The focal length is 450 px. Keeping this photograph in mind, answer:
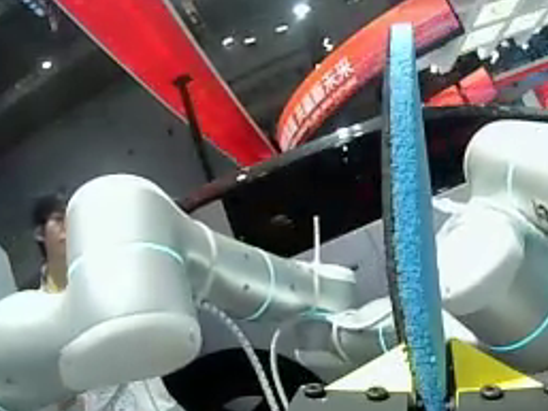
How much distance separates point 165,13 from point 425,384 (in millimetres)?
6311

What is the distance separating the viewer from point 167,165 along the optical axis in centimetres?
760.6

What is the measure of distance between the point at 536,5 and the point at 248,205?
256.76 inches

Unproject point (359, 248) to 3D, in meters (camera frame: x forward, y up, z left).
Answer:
(2.606, -0.248, -0.493)

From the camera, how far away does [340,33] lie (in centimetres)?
695.0

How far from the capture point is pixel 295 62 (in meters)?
7.31

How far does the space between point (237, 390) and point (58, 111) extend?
21.039 feet

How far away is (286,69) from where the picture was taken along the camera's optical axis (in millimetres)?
7407

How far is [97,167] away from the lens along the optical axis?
24.327ft

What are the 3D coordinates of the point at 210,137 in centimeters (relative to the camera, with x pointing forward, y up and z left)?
(753.1, 110.5, 110.5)

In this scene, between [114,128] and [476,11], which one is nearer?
[476,11]

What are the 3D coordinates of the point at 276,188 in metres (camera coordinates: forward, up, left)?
(2.775, 0.104, -0.012)

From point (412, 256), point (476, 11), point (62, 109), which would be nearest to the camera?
point (412, 256)

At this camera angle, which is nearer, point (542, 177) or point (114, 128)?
point (542, 177)

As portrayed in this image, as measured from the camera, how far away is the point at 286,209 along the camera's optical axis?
276.5 cm

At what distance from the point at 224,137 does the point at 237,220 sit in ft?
16.08

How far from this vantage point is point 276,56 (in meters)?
7.20

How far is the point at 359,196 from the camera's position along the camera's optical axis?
266.5cm

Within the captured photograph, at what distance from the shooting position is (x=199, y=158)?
7567mm

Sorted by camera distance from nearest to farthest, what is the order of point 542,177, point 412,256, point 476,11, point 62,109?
point 412,256 < point 542,177 < point 476,11 < point 62,109

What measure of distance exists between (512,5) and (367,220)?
5857 millimetres

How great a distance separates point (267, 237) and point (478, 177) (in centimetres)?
240.8
